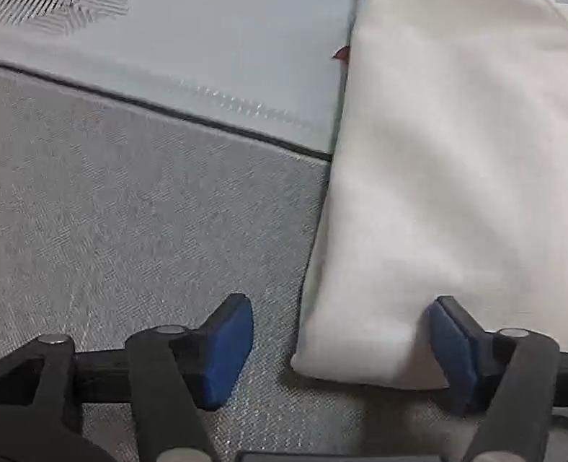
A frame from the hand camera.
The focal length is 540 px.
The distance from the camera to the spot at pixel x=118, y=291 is 0.189 metres.
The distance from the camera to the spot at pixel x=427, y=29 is 0.239 metres.
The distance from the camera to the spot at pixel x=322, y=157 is 0.233 metres.
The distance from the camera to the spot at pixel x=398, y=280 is 0.171 metres.
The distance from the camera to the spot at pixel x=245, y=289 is 0.200 metres.
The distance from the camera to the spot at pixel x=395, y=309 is 0.169 metres.
